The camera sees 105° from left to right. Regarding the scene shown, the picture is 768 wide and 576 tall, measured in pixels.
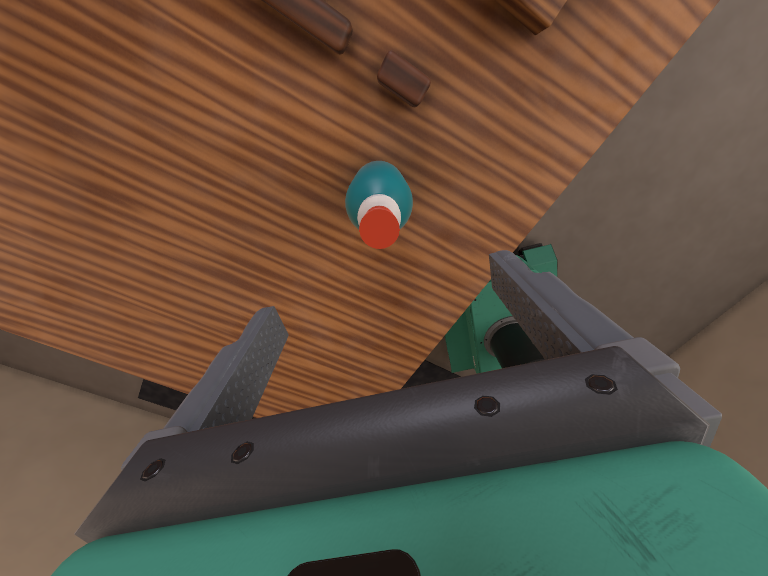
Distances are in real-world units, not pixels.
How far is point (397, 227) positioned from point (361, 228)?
23mm

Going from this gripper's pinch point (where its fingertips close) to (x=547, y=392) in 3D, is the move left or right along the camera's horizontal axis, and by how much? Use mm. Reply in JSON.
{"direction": "right", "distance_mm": 31}

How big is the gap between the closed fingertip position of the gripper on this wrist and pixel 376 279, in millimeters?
243

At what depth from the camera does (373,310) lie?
417 millimetres

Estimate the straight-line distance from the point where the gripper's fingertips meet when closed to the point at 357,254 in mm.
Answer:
233

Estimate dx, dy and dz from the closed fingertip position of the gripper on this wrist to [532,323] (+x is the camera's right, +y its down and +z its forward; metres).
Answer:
(0.054, 0.008, -0.048)

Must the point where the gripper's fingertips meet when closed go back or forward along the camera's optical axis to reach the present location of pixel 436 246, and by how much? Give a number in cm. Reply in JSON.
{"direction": "forward", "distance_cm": 22.2}

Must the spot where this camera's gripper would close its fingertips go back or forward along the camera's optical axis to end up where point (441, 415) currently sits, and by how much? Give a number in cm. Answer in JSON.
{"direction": "back", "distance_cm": 9.6}

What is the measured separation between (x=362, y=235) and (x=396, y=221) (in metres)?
0.024

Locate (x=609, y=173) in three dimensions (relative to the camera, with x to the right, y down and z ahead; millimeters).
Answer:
(826, -420, 1078)

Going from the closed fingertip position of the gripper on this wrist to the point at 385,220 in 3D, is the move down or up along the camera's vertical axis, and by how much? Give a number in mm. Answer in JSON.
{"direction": "up", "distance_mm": 47}

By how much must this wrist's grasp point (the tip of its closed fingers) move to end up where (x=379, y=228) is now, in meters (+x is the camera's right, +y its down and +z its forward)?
(-0.002, -0.043, 0.036)

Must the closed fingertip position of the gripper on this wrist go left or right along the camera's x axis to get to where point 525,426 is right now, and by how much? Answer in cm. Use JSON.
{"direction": "right", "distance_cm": 2.5}

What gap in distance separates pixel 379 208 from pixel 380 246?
2.4 centimetres

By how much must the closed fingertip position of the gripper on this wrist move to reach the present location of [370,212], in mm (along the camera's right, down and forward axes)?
(-8, -52, 31)

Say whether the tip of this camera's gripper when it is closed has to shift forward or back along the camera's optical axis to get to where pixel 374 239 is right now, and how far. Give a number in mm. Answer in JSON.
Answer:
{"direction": "forward", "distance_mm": 39}

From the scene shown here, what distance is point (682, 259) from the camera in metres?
1.240

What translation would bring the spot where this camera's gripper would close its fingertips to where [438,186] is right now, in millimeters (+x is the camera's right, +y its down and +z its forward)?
(64, -122, 189)

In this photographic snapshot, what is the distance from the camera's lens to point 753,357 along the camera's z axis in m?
1.220

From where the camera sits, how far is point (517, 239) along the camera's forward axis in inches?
14.66
